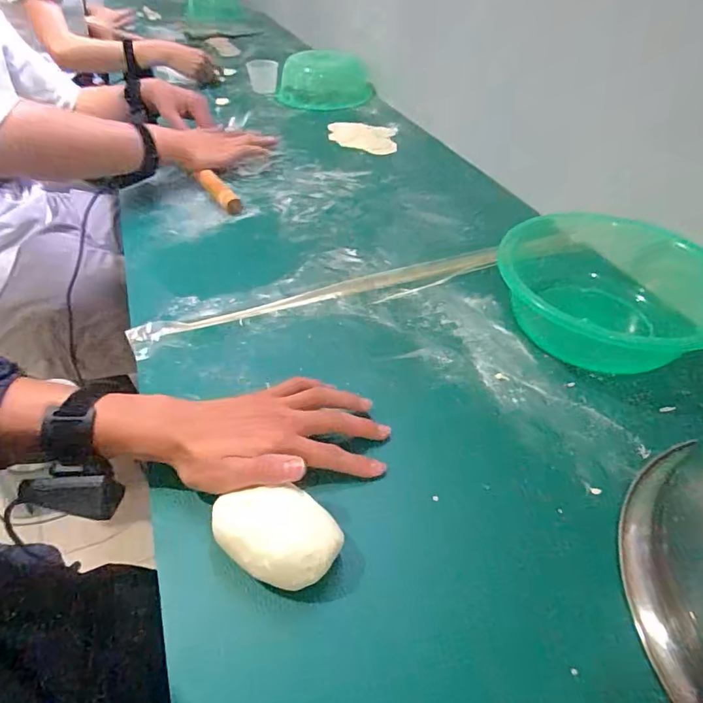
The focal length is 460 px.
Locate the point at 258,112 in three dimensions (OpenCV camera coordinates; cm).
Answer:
(-20.5, -52.8, 102.2)

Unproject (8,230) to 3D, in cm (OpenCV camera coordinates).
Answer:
(-56.6, -20.0, 76.3)

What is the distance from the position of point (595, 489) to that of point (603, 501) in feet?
0.036

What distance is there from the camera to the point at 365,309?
1.798 ft

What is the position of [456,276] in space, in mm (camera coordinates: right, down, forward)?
(135, -97, 596)

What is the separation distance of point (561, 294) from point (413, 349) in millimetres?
199

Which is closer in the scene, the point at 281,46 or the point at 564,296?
the point at 564,296

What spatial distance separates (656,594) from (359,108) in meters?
1.042

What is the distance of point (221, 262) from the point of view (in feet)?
2.022

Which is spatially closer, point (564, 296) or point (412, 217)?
point (564, 296)

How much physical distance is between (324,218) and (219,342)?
0.286m

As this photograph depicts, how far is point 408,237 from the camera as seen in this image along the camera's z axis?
65.9 cm

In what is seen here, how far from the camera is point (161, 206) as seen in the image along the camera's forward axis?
0.714 metres

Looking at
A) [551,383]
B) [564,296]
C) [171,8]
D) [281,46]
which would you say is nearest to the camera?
[551,383]

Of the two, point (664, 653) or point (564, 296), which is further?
point (564, 296)

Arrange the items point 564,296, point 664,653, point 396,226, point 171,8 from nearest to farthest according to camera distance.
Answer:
point 664,653, point 564,296, point 396,226, point 171,8

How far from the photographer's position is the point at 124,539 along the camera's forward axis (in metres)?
0.480

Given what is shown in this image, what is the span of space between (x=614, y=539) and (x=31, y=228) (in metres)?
0.932

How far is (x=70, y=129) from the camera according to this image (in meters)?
0.623

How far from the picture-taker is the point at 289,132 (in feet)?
3.158

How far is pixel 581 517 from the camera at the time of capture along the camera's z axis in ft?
1.226

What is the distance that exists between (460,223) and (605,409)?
1.191ft

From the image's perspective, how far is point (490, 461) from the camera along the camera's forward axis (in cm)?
40.8
